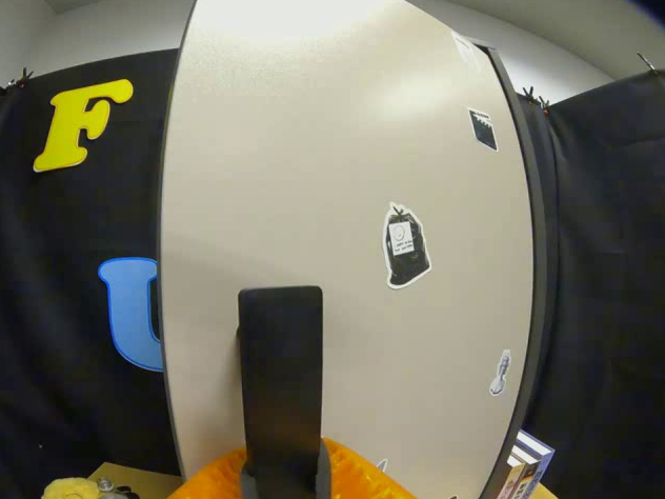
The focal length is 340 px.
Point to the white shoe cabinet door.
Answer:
(345,219)

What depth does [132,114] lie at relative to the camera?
2.383 ft

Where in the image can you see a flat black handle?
[280,364]

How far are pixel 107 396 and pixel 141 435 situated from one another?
0.138 metres

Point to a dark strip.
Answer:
(541,272)

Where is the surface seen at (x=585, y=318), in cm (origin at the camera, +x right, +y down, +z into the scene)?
(80.5, 20.5, 84.9)

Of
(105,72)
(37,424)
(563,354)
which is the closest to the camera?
(37,424)

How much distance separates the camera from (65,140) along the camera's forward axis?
672mm

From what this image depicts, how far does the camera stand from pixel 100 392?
0.604 meters

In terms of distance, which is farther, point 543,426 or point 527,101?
point 527,101

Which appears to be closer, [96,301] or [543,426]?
[96,301]

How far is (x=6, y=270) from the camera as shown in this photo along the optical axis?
568 millimetres

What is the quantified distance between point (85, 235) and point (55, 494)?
658mm

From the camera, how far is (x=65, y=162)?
0.666m

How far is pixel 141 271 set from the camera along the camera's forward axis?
0.672 meters

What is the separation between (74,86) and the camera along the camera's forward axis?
69.8 cm

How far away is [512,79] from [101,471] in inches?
77.04

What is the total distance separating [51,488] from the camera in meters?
0.313

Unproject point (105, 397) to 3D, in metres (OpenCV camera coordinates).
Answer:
(-0.526, 0.383, 0.606)

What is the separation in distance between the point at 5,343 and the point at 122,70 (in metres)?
0.923
